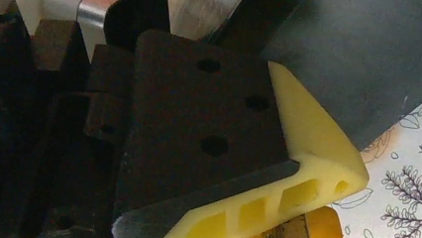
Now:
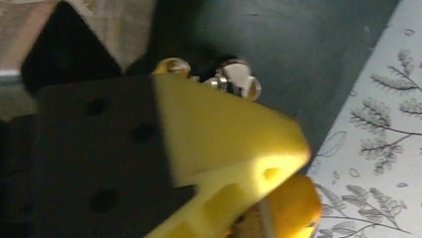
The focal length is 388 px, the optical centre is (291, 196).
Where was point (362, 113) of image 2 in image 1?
[397, 178]
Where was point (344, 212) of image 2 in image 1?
out of view
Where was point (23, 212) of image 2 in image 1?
moved
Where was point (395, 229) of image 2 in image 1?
out of view
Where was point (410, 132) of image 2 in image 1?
out of view
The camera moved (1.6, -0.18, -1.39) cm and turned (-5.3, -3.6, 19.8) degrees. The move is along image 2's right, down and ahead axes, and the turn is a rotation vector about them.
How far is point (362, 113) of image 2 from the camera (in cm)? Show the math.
Same point in image 1: (397, 178)
Lens distortion: small
Without the rotation = (397, 178) rotated by (5.3, 3.6, -19.8) degrees = (406, 101)
Parallax in x = 406 - 362 = 44 px
Pixels from centre = 406 - 291 = 115 px
Depth = (focal length · move right - pixels from centre · move ahead) / parallax = (388 · 1.6 - 115 · (-1.39)) / 44 = (620.8 - (-159.85)) / 44 = 780.65 / 44 = 17.7 cm
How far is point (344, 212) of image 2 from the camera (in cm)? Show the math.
Same point in image 1: out of view, so can't triangulate
Depth by eye ≈ 19.1 cm
